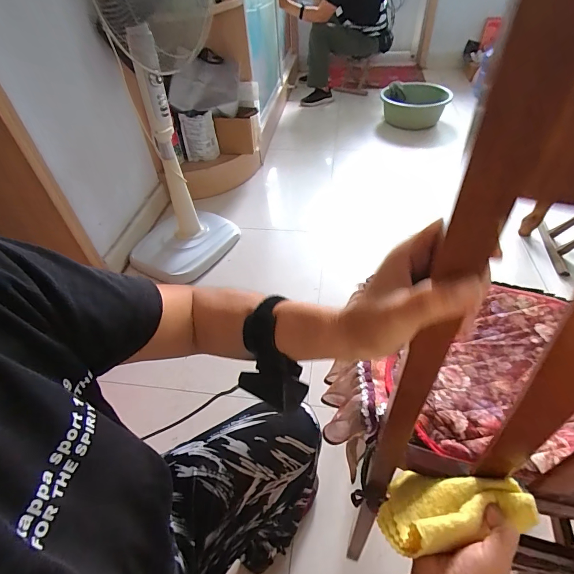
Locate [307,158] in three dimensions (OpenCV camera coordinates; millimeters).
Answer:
(126, -804, 2168)

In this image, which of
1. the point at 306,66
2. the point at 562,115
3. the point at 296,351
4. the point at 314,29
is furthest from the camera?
the point at 306,66

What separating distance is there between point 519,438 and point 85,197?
56.76 inches

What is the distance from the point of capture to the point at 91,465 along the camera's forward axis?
0.243m

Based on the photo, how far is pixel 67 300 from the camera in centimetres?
24.6

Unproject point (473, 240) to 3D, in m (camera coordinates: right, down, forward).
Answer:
(0.095, -0.024, 0.178)

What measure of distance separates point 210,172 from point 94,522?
1514 millimetres

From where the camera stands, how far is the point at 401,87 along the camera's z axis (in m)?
2.031

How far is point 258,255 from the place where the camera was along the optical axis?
5.368 feet

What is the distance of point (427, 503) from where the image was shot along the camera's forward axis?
14.69 inches

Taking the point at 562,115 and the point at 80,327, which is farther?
the point at 80,327

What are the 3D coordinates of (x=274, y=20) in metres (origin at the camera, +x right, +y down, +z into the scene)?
(-0.071, -1.503, 1.949)

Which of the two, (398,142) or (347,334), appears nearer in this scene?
(347,334)

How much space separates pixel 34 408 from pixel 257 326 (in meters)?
0.176

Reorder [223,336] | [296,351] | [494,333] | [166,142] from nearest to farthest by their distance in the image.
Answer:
[296,351] → [223,336] → [494,333] → [166,142]

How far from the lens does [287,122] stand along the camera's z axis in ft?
7.069

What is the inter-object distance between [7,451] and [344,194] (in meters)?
2.194

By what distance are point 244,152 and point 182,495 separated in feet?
4.838

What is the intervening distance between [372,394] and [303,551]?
18.61 inches

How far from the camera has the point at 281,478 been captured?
504 millimetres

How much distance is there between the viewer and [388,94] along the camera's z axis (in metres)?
2.027

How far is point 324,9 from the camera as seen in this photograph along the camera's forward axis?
198.3cm

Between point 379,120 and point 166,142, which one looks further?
point 379,120
